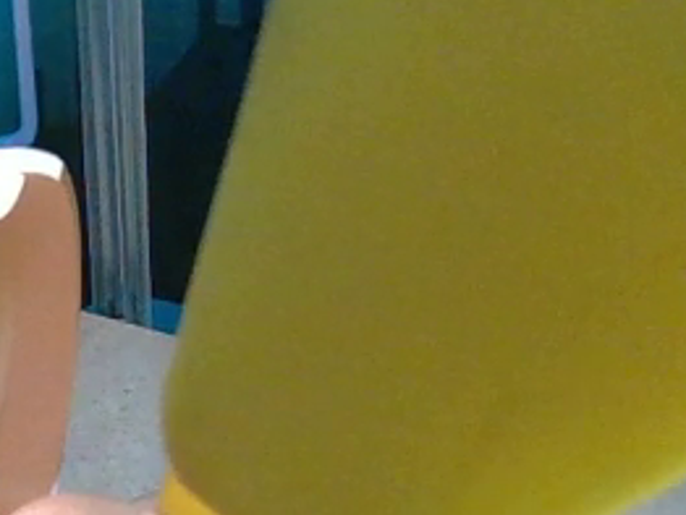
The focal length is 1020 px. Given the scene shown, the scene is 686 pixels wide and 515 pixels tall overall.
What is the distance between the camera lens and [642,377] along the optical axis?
4.0 cm

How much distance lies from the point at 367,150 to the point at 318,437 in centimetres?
1.4

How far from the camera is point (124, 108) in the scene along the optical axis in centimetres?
83.0

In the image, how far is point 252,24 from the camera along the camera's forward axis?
2.538 feet

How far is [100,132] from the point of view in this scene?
2.736 feet

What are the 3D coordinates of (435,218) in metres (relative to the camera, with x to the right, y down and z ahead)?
(0.003, -0.001, 0.039)

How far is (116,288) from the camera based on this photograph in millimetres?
878

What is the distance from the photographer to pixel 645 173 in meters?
0.036

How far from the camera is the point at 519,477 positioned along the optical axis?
1.69 inches

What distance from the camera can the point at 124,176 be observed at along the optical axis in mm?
847

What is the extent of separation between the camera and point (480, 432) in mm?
42

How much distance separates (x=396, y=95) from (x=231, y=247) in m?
0.010

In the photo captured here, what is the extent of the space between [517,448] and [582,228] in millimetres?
10

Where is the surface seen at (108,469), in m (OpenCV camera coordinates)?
(-0.145, 0.131, 0.613)

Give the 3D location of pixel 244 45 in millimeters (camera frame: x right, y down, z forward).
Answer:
(-76, -159, 782)

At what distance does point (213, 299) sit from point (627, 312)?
17mm
